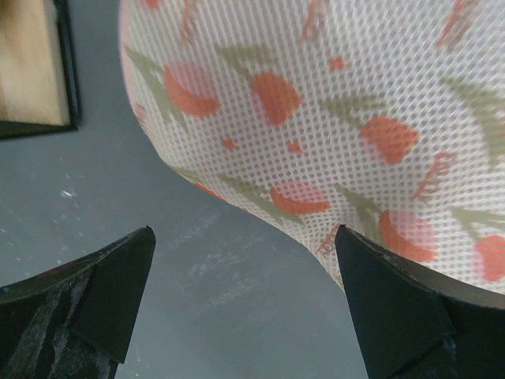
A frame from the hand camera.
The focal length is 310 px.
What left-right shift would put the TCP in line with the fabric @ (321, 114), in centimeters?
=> 3.2 centimetres right.
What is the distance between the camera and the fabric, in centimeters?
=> 12.7 centimetres.
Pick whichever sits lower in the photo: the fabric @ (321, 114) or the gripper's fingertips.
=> The gripper's fingertips.
